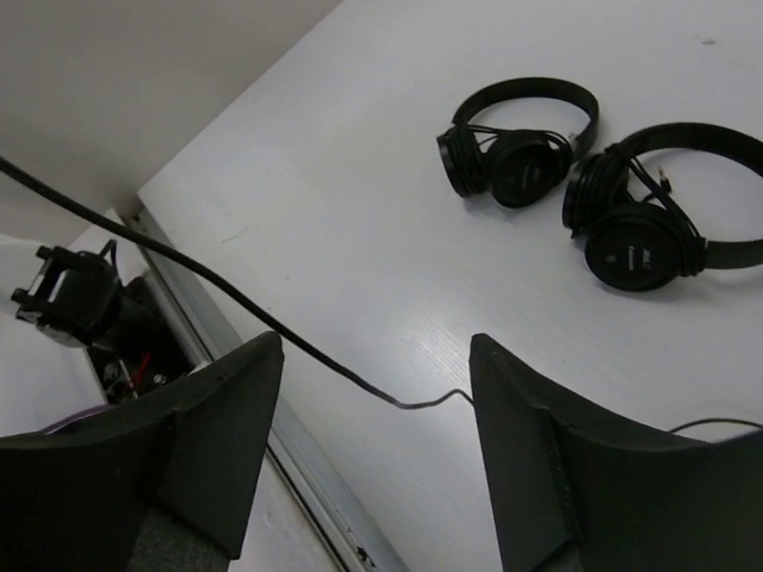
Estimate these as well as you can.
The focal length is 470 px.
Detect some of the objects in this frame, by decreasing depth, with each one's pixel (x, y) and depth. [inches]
1. black headphones: [519, 168], 16.4 in
2. black headphones: [631, 244], 13.5 in
3. black cable: [693, 248], 12.7 in

